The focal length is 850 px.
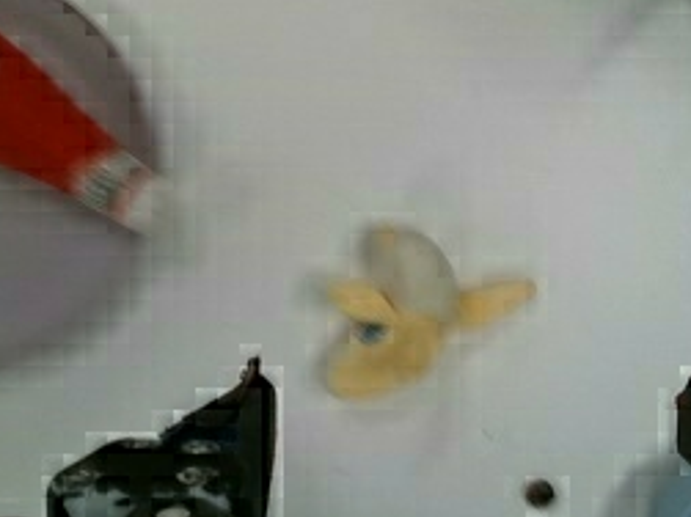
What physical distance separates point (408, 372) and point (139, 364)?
0.157m

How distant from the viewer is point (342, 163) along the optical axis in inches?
19.74

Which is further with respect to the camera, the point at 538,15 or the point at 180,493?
the point at 538,15

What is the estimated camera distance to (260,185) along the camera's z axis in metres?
0.497

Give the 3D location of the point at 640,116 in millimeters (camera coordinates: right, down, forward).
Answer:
(174, -84, 513)

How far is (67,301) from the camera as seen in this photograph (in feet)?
1.591

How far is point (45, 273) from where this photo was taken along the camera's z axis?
0.482 m

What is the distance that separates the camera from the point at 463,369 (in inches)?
19.80

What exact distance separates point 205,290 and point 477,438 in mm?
182

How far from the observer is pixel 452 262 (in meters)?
0.503

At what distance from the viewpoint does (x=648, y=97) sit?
51.3cm

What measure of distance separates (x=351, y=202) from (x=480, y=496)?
188mm

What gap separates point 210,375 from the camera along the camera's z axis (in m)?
0.492

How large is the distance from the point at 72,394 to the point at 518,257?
27.2 centimetres

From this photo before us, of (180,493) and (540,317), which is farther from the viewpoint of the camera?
(540,317)

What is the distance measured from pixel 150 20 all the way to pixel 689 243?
0.344 m

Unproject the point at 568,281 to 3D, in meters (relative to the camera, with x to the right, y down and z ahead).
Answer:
(0.131, 0.014, 0.507)

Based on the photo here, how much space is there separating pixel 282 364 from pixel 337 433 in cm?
5.2

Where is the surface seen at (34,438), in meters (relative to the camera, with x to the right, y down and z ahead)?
(-0.180, 0.104, 0.486)

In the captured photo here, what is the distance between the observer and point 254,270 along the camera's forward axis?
0.495 metres

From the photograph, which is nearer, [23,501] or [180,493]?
[180,493]
